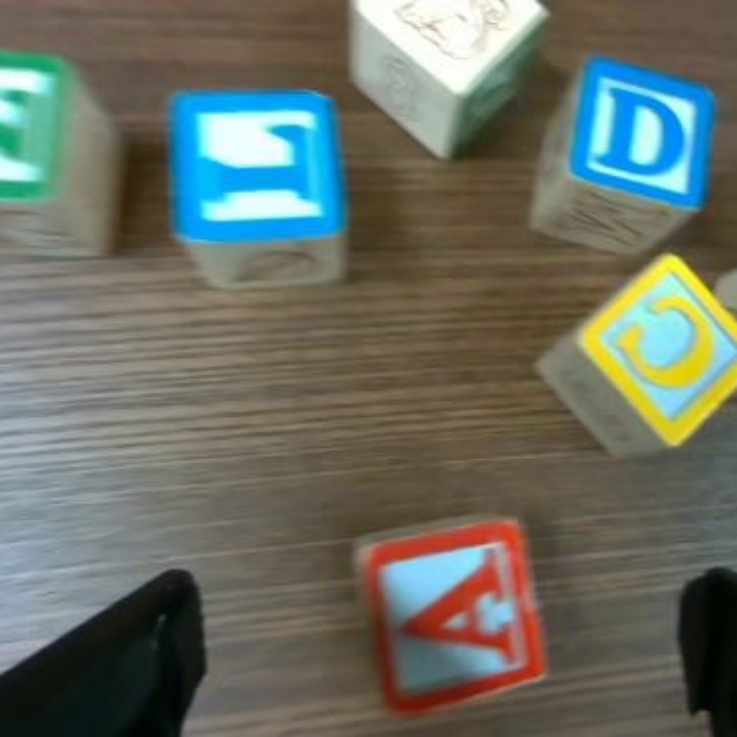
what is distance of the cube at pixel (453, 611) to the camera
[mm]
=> 120 millimetres
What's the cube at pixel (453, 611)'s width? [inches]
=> 1.2 inches
